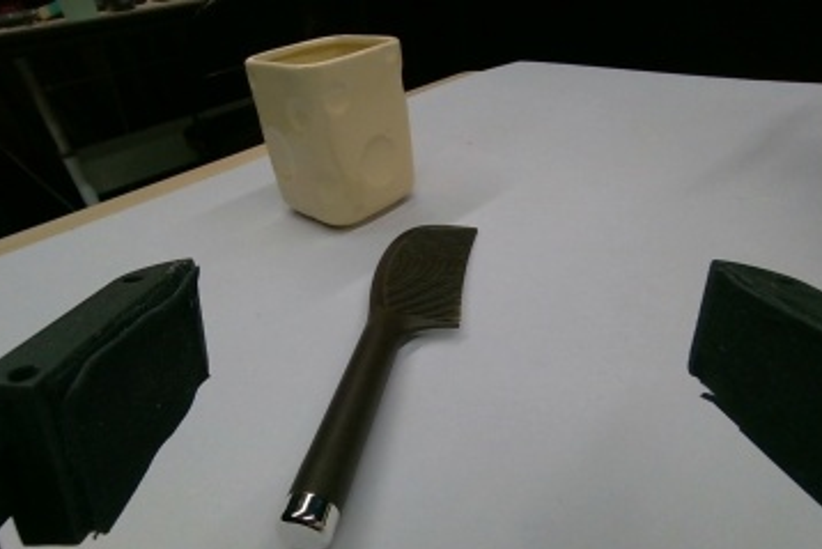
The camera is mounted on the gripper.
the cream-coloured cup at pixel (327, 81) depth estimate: 288mm.
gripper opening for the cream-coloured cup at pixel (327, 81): 97mm.
